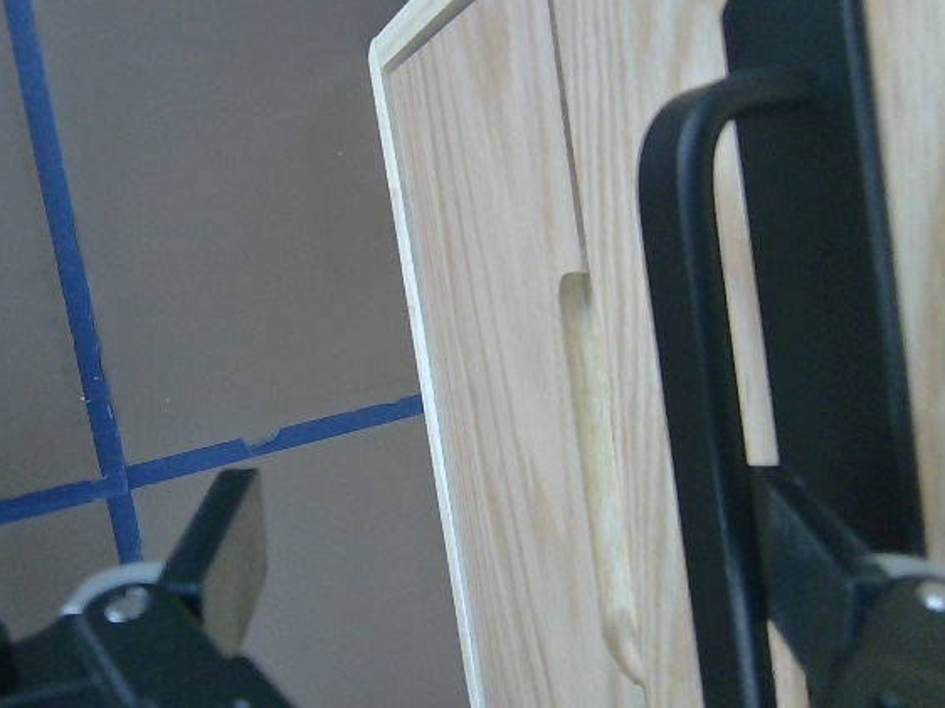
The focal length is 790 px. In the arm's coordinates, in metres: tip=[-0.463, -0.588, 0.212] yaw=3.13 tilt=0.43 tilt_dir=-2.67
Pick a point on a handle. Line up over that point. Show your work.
Handle: at (696, 407)
Spot straight below the gripper: (310, 388)
Error right in the image ≈ 0.021 m
Error up in the image ≈ 0.020 m (measured in the arm's xy plane; from this camera angle, the point appears below the landing spot)
Image right, in the arm's axes = (cos(yaw), sin(yaw)) = (cos(3.13), sin(3.13)) = (-1.000, 0.012)
Image up, in the arm's axes = (-sin(yaw), cos(yaw)) = (-0.012, -1.000)
Move = error right × image right + error up × image up = 0.021 × (-1.000, 0.012) + 0.020 × (-0.012, -1.000) = (-0.021, -0.020) m
Target = tip + move = (-0.463, -0.588) + (-0.021, -0.020) = (-0.484, -0.608) m
Distance to move = √((-0.021)² + (-0.020)²) = 0.029 m
Lined up before moving (within 0.02 m)? 0.029 ≥ 0.02, so no
